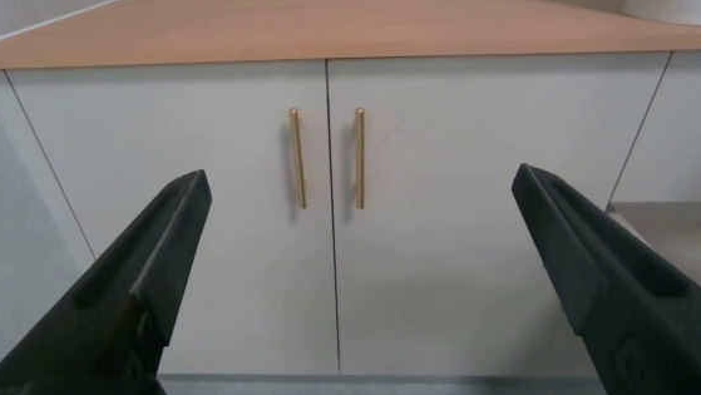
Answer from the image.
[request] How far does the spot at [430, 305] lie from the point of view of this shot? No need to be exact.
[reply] around 30 inches
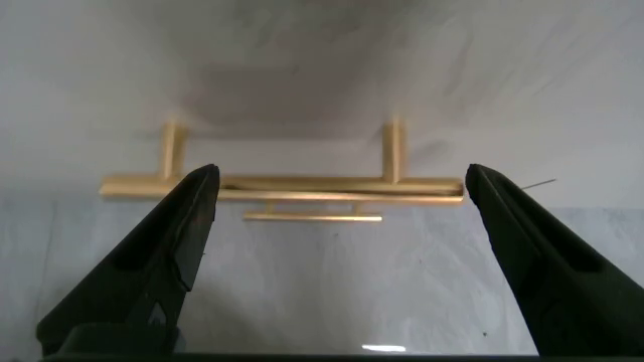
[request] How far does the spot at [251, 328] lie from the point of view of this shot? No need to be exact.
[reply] around 23 inches
